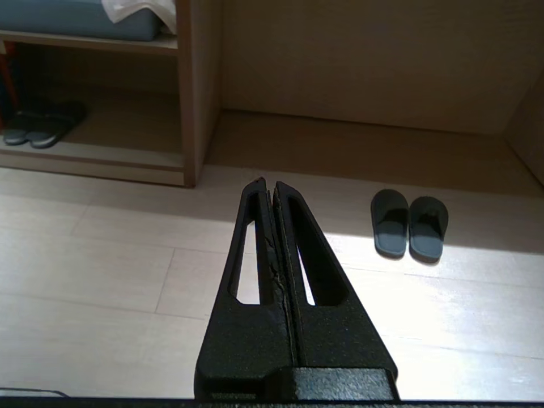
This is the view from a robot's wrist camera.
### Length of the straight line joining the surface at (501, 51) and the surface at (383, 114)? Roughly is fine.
approximately 0.4 meters

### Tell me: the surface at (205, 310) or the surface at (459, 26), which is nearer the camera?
the surface at (205, 310)

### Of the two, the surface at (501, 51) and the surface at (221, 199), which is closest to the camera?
the surface at (221, 199)

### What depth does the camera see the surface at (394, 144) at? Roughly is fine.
approximately 1.4 meters

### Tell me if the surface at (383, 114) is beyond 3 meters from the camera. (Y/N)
N

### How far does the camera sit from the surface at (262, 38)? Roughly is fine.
approximately 1.3 meters

